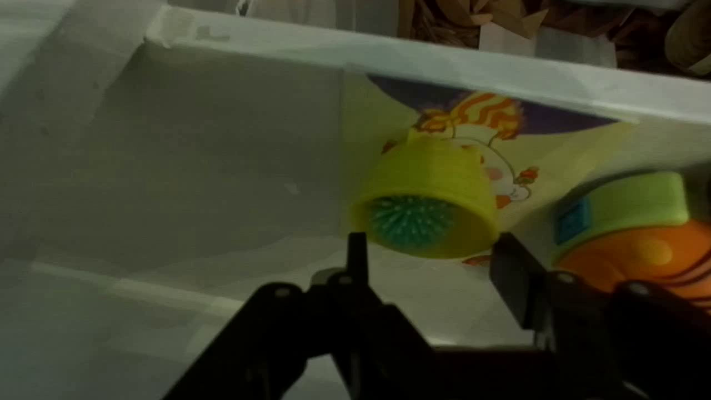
<question>If the robot turns its camera a little to the right, does the yellow picture card at column 556, row 144 move toward the middle of the view?</question>
<answer>yes</answer>
<question>Which way would a fan aimed from the teal spiky ball at column 412, row 222 at the yellow picture card at column 556, row 144 push the air, right or left as seen by the camera?</question>
<answer>right</answer>
<question>Pulling a blind down over this picture from the top, which disappears first: the yellow picture card at column 556, row 144 or the teal spiky ball at column 412, row 222?</question>
<answer>the yellow picture card</answer>
